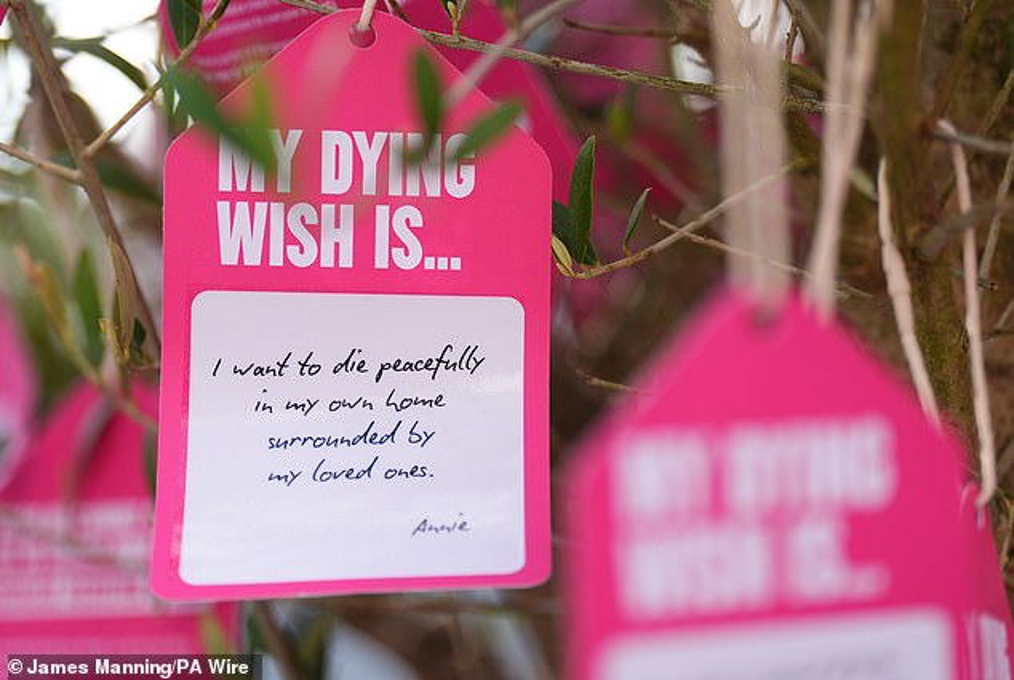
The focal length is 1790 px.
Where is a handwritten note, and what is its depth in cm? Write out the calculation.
Position in the image: (354, 436)
Edges: (191, 452), (520, 420)
Size in the image = √((520 − 191)² + (452 − 420)²) = 331 px
Actual size ≈ 8.2 cm
Depth = focal length × actual size ÷ size in the image = 1790 × 8.2 ÷ 331 = 44.3 cm
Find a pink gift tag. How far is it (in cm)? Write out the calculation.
Position in the image: (354, 343)
Edges: (339, 588), (378, 16)
Size in the image = √((378 − 339)² + (588 − 16)²) = 573 px
Actual size ≈ 14.2 cm
Depth = focal length × actual size ÷ size in the image = 1790 × 14.2 ÷ 573 = 44.4 cm
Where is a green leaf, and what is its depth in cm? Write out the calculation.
Position in the image: (582, 204)
Edges: (581, 263), (590, 136)
Size in the image = √((590 − 581)² + (263 − 136)²) = 127 px
Actual size ≈ 3.2 cm
Depth = focal length × actual size ÷ size in the image = 1790 × 3.2 ÷ 127 = 45.1 cm
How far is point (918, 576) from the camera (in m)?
0.358
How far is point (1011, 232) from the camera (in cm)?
55.8
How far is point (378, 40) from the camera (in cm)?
45.1
